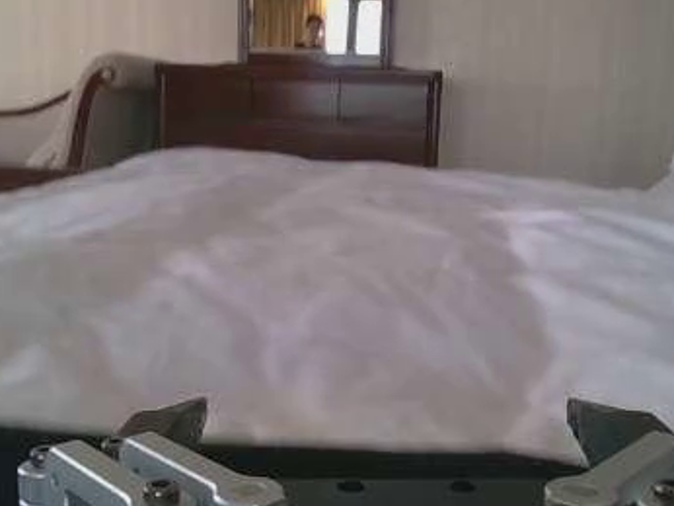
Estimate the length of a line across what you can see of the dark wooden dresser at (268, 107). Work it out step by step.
Actual size: about 113.0 cm
Endpoints: (160, 100), (436, 119)
Size in the image = sqrt((436 - 160)^2 + (119 - 100)^2) = 277 px
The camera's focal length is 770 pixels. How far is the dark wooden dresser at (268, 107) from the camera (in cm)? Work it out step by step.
Distance = focal length * actual size / size in the image = 770 * 113.0 / 277 = 314.1 cm
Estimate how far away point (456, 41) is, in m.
3.41
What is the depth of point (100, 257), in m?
0.59
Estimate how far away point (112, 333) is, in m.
0.46
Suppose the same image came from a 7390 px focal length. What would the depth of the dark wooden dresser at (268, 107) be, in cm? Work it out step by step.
Distance = focal length * actual size / size in the image = 7390 * 113.0 / 277 = 3014.7 cm
